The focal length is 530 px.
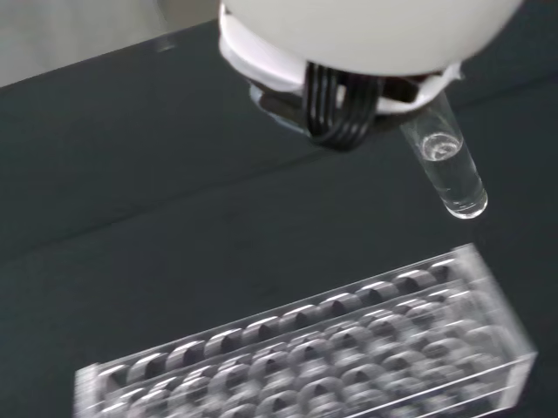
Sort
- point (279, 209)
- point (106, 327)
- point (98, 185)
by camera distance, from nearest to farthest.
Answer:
point (106, 327)
point (279, 209)
point (98, 185)

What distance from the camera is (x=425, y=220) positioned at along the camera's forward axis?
0.453 m

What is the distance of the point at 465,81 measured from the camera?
567mm

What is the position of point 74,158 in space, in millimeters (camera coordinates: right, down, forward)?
(-227, -57, 590)

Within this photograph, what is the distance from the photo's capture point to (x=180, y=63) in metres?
0.685

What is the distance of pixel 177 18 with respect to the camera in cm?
107.8

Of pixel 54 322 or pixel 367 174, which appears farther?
pixel 367 174

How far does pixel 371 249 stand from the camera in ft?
1.452

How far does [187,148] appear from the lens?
1.867 feet

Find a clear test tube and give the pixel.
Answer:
[450,171]

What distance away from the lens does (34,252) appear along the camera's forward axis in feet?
1.655

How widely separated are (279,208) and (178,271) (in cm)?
10.7

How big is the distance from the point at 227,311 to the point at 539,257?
24.5 cm

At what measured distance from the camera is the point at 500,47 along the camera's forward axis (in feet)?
1.951

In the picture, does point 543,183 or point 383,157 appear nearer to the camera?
point 543,183

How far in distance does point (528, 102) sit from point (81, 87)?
0.524 m

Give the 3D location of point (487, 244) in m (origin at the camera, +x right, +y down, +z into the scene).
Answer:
(0.164, 0.028, 0.428)

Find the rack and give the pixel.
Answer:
(332,349)

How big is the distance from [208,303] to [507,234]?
247 mm
